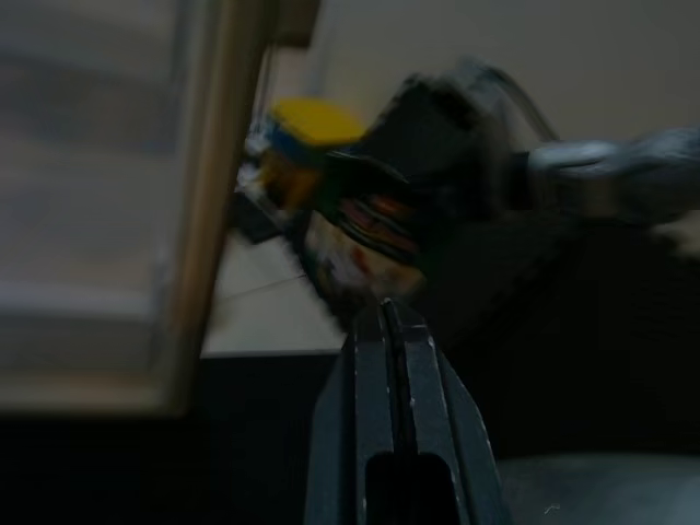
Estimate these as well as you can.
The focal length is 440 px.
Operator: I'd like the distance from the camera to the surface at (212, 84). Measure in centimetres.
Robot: Depth: 30 centimetres.
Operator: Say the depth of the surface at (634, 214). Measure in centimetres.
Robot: Somewhere near 38 centimetres.
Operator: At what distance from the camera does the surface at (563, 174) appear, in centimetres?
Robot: Somewhere near 39 centimetres.
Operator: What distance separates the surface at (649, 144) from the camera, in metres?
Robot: It's roughly 0.36 metres from the lens.
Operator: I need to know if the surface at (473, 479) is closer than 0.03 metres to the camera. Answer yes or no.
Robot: no
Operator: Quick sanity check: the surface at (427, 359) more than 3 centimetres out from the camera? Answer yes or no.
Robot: yes
